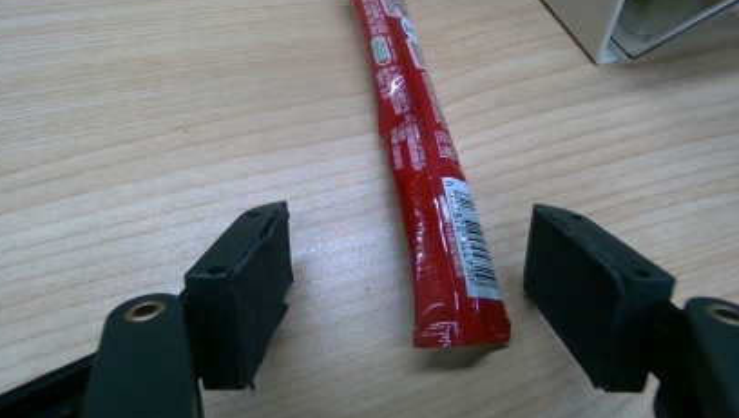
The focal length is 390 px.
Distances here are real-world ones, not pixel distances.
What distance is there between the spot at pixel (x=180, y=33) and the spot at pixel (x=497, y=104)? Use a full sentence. A string stretched from the spot at pixel (x=180, y=33) to the spot at pixel (x=497, y=104) would measure 12.8 centimeters.
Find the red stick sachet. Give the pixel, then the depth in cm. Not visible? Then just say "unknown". (x=422, y=163), 11.3 centimeters
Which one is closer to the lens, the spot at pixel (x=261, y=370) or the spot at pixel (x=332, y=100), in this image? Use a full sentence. Looking at the spot at pixel (x=261, y=370) and the spot at pixel (x=332, y=100), what sits nearer the lens is the spot at pixel (x=261, y=370).
